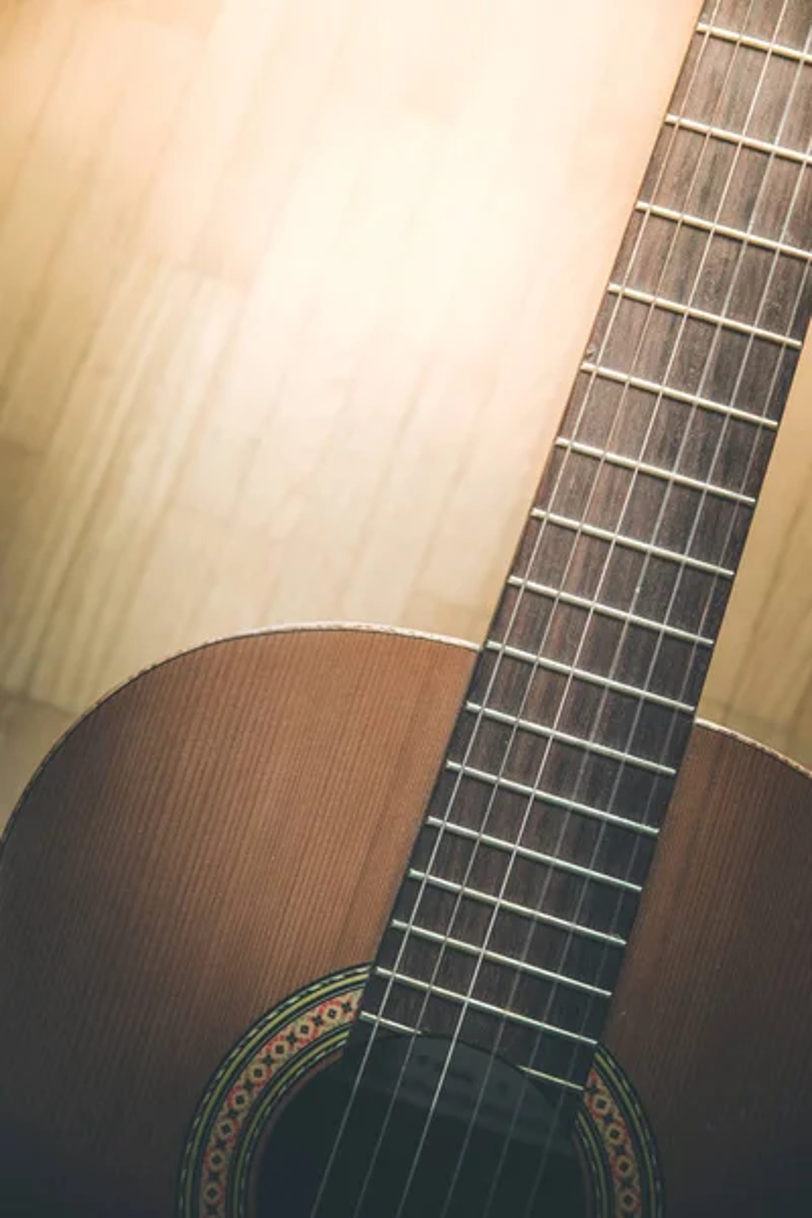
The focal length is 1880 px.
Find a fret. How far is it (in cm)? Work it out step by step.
Position in the image: (484, 1005)
Opposite edges: (374, 969), (595, 1044)
Span in pixels = √((595 − 374)² + (1044 − 969)²) = 233 px
Physical span ≈ 6.1 cm
Distance from the camera = focal length × physical span / span in pixels = 1880 × 6.1 / 233 = 49.2 cm
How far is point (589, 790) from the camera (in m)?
0.496
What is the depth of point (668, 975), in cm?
49.1
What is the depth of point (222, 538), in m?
0.630
